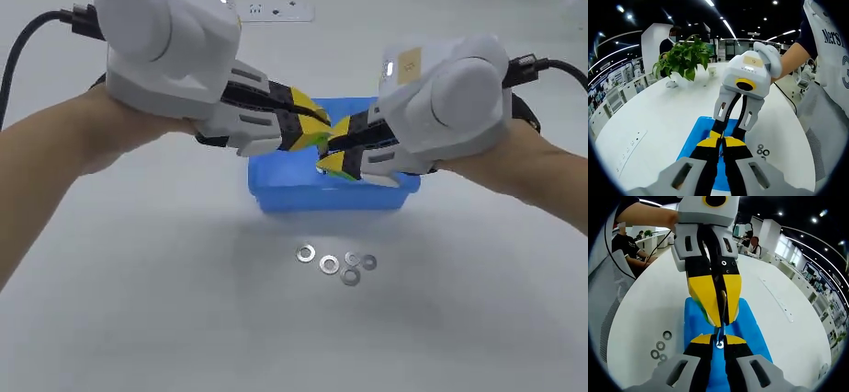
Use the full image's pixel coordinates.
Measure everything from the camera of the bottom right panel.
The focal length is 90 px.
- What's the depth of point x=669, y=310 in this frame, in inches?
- roughly 7.0 inches
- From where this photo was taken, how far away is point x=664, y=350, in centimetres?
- roughly 11.0 centimetres
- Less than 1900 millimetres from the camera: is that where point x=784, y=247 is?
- no
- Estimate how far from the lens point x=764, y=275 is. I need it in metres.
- roughly 0.487 metres
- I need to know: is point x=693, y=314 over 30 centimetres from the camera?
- no
